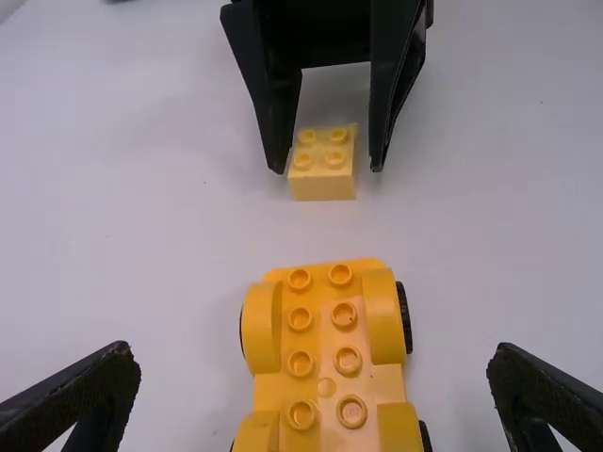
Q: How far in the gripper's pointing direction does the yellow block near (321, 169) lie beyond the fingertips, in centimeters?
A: Around 10.6 cm forward.
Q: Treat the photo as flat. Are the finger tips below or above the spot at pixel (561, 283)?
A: The finger tips appear below the spot at pixel (561, 283) in the photo.
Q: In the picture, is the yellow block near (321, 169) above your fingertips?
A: Yes.
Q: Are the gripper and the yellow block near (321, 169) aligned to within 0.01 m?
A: no
